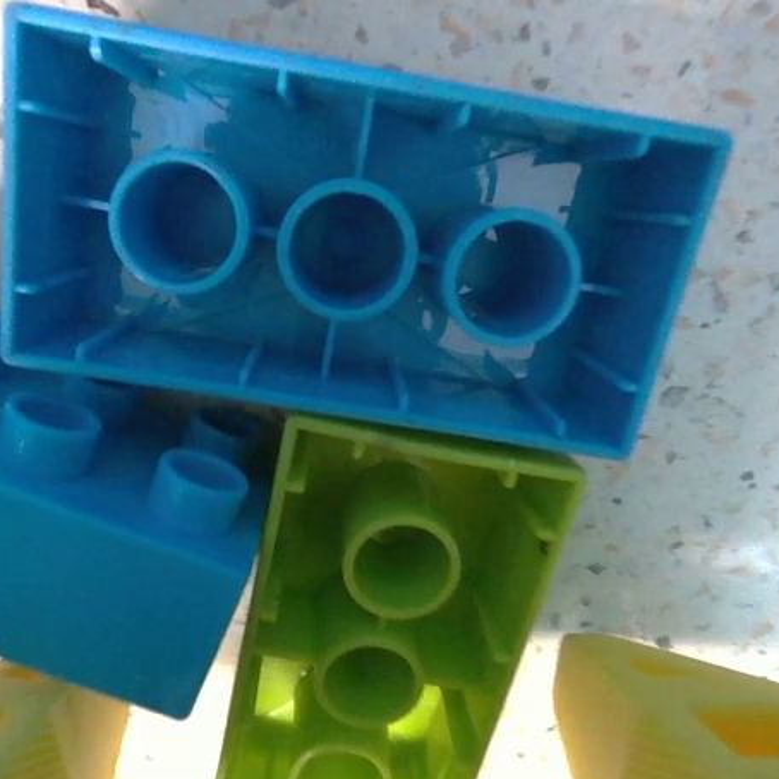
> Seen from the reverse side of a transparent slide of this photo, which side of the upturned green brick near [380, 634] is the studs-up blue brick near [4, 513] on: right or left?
right
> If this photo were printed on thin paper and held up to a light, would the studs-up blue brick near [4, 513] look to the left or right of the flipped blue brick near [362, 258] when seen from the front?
left
